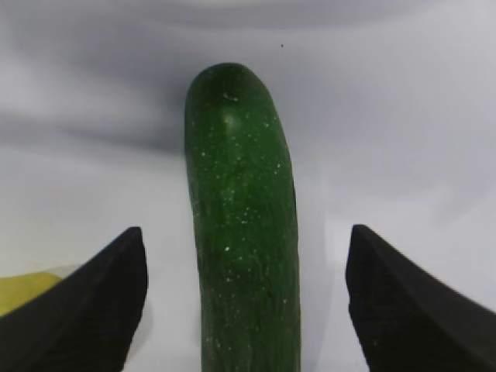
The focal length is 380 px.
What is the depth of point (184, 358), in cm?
17.2
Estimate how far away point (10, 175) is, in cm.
15.3
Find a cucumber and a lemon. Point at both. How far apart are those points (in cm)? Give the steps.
Cucumber: at (238, 162), depth ≈ 13.5 cm
Lemon: at (21, 288), depth ≈ 12.5 cm
Gap across the image ≈ 8.2 cm
Depth gap = 13.5 − 12.5 = 1.0 cm
Total distance = √(gap across the image² + depth gap²) = √(8.2² + 1.0²) = 8.3 cm
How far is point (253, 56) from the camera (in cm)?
18.3
